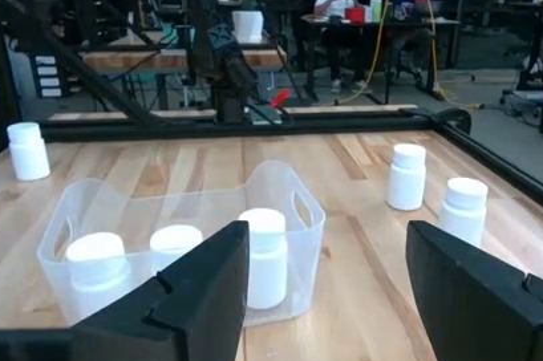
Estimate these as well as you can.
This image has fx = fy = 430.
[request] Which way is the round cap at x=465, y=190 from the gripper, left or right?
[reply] right
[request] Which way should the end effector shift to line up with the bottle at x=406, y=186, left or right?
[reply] right
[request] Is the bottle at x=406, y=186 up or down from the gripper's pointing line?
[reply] down
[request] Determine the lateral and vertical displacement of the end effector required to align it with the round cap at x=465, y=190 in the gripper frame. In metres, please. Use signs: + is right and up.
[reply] (0.145, -0.098)
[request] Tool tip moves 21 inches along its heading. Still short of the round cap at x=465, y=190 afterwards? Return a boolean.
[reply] false
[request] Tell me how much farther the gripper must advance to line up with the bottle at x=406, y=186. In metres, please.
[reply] 0.365
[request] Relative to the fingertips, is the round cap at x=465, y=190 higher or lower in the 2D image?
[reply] higher
